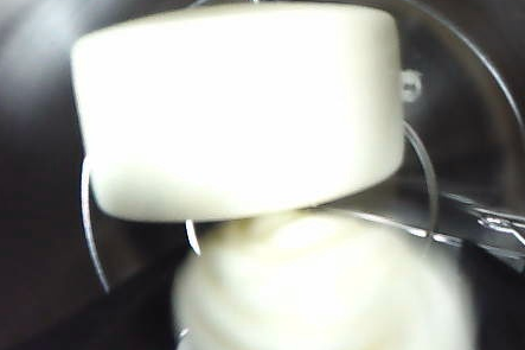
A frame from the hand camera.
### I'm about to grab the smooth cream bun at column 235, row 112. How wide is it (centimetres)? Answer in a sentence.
I'd put it at 3.4 centimeters.

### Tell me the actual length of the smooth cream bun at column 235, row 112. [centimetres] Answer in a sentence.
It's 5.9 centimeters long.

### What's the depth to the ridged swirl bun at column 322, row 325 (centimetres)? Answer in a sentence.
I'd estimate 9.9 centimeters.

